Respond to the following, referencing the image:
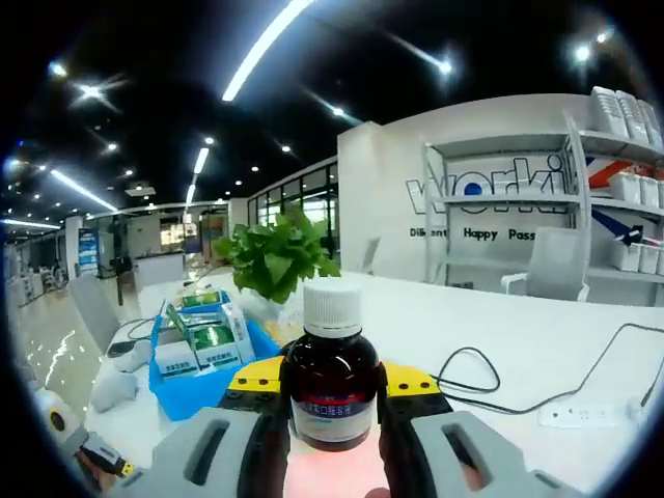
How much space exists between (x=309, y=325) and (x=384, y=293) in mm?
771

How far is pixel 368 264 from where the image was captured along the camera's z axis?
2.13 m

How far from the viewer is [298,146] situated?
3939 mm

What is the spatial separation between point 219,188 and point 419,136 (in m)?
5.82

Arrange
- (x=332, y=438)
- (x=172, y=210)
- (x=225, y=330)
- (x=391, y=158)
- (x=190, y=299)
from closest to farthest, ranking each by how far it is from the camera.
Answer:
(x=332, y=438), (x=225, y=330), (x=190, y=299), (x=391, y=158), (x=172, y=210)

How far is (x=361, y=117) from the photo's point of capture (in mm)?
2798

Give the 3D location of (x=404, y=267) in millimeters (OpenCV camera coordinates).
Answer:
(842, 150, 2853)

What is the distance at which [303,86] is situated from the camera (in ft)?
6.85

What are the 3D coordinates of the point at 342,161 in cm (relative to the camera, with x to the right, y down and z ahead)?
(2.8, -146.8, 318.8)

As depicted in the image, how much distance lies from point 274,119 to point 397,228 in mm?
2516

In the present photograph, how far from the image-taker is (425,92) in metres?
2.03

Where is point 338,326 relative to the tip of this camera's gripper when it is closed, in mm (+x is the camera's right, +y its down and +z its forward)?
(-12, -26, -40)

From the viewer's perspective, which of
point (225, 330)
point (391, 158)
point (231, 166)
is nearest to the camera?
point (225, 330)

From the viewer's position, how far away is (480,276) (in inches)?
78.87

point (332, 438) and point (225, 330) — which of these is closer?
point (332, 438)

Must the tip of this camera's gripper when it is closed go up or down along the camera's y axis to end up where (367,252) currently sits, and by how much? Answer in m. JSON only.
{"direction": "up", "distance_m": 0.086}

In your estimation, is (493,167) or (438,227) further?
(438,227)

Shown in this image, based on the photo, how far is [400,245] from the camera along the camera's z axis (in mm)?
2862

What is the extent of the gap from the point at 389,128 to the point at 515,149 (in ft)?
5.93

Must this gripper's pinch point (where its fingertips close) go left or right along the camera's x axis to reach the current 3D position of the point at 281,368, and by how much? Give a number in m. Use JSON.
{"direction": "left", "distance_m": 0.038}

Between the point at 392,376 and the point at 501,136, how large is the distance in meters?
2.11

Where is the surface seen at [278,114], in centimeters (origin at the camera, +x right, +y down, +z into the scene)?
(-93.8, -212.1, 270.3)

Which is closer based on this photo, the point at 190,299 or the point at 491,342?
the point at 491,342

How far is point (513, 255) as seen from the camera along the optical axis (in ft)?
5.77

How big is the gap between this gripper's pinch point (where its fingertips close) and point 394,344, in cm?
36.4

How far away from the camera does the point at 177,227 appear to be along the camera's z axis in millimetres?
5062

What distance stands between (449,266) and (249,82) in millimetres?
3215
